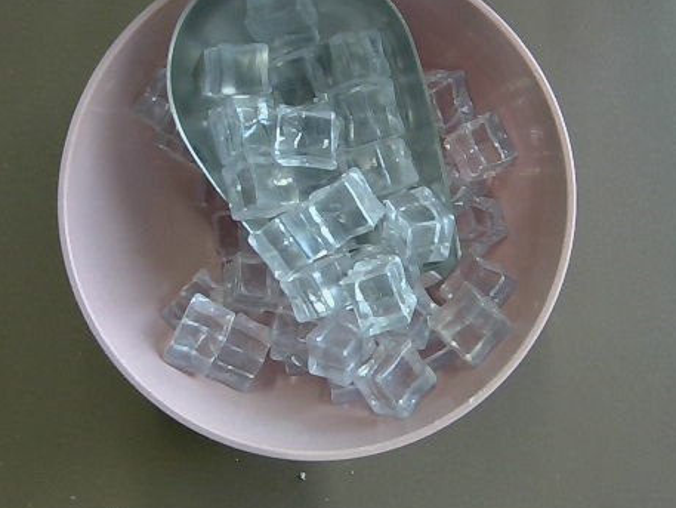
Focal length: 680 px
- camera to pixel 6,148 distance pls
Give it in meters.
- about 0.371 meters
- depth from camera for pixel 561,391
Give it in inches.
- about 13.7 inches
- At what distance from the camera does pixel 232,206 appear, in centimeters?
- about 27.4 centimeters
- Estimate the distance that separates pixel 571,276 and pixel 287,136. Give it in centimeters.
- about 17.1 centimeters
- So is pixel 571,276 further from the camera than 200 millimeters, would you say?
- yes
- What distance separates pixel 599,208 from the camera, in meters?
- about 0.349 meters
